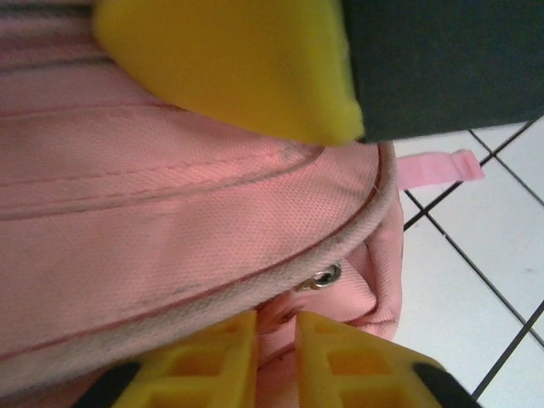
Guess how far the spot at (31,183) is from the lens.
5.9 cm

How far is the spot at (198,170) from me, looking through this camera?
7.0 cm

camera to the spot at (353,234) distance pls
7.5 cm

does the spot at (322,221) sit further than 20 cm away from the lens
no

Check if the spot at (169,158) is closer to camera than the spot at (456,191).
yes

camera to the spot at (146,49) distance pls
4.8 cm

